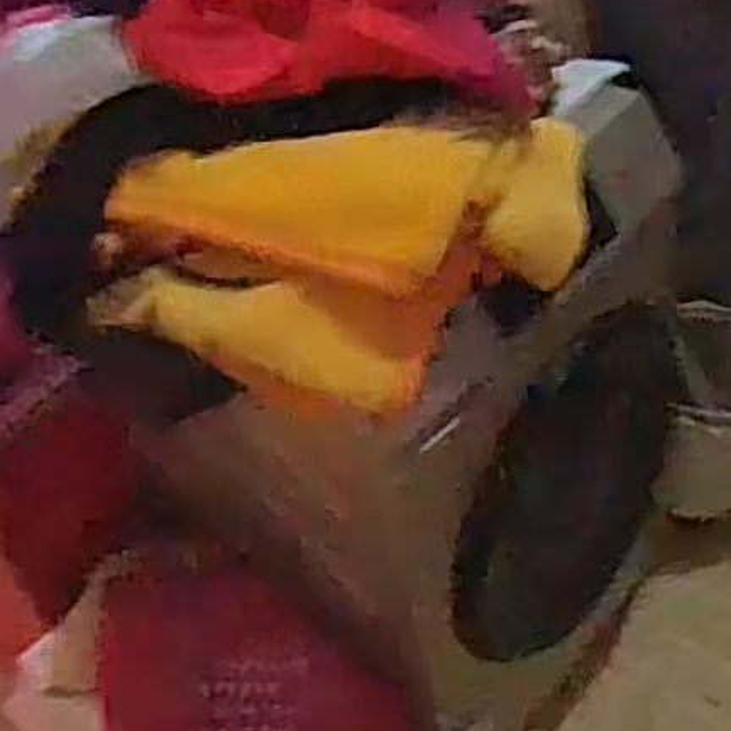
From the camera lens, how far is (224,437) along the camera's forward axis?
1380 mm

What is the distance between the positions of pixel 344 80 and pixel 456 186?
7.25 inches

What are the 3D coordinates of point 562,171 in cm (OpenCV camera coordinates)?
(19.2, -18.8, 110.5)

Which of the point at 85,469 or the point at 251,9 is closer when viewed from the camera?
the point at 251,9

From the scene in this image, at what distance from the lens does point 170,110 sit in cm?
115.9

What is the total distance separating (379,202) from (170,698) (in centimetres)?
68.1

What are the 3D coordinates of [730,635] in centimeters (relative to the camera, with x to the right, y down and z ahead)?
(51.7, 38.3, 157.5)

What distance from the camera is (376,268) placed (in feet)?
3.502

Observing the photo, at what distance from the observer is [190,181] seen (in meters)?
1.053

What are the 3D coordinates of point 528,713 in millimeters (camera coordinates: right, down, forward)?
(218, 464, 1497)

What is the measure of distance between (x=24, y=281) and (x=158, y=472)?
0.283 meters

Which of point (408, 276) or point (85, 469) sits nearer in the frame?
point (408, 276)

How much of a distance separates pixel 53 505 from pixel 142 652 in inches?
8.04

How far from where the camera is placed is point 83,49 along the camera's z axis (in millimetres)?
1129

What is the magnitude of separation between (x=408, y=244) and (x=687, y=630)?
2.690 ft

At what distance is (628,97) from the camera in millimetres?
1329

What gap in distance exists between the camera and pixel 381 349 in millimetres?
1105

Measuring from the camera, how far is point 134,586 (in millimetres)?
1360

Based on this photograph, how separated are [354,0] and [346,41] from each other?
0.040m

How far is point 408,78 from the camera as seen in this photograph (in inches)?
45.61
